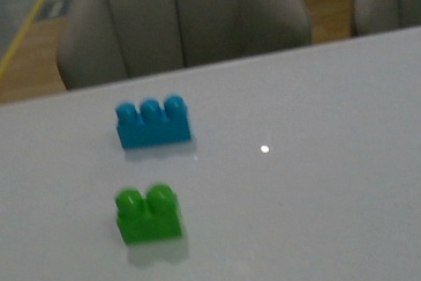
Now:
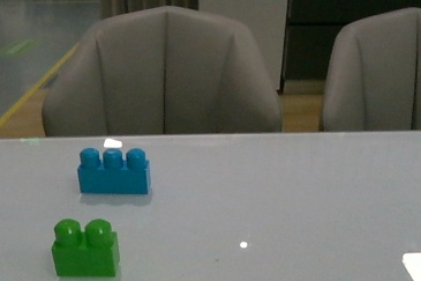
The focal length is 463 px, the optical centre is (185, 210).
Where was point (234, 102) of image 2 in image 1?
[257, 16]
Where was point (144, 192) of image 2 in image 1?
[188, 139]
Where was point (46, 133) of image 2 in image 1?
[66, 86]
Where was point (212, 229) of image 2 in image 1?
[266, 169]
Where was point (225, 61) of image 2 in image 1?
out of view
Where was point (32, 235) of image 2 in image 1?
[88, 204]
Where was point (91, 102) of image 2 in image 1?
[105, 42]
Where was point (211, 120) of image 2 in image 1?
[234, 40]
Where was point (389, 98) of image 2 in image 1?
out of view
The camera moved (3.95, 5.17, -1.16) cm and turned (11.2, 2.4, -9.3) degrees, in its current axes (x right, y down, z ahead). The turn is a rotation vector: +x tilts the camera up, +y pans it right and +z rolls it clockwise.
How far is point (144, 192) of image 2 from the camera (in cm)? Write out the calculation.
In image 1: (188, 139)
Lens distortion: small
With the camera's turn undone = (188, 139) rotated by (-11.2, -2.4, 9.3) degrees = (173, 230)
Shift in y = 230 - 192 = 38 px
Pixels from centre = 230 - 210 = 20 px
Depth = (focal length * move down - pixels from centre * move ahead) / shift = (463 * 5.17 - 20 * (-1.16)) / 38 = (2393.71 - (-23.2)) / 38 = 2416.91 / 38 = 63.6 cm
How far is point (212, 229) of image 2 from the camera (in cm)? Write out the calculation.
In image 1: (266, 169)
Lens distortion: small
With the camera's turn undone = (266, 169) rotated by (-11.2, -2.4, 9.3) degrees = (245, 271)
Shift in y = 271 - 229 = 42 px
Pixels from centre = 271 - 210 = 61 px
Depth = (focal length * move down - pixels from centre * move ahead) / shift = (463 * 5.17 - 61 * (-1.16)) / 42 = (2393.71 - (-70.76)) / 42 = 2464.47 / 42 = 58.7 cm
